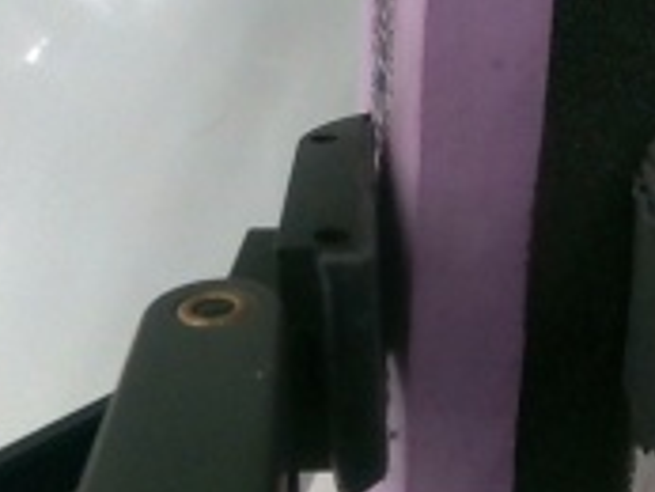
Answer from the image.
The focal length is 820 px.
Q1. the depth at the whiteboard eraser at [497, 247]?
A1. ~0.092m

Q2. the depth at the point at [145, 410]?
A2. ~0.064m

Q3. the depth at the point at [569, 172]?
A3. ~0.090m

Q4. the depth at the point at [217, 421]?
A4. ~0.062m

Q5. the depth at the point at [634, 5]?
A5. ~0.085m

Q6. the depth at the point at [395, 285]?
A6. ~0.098m

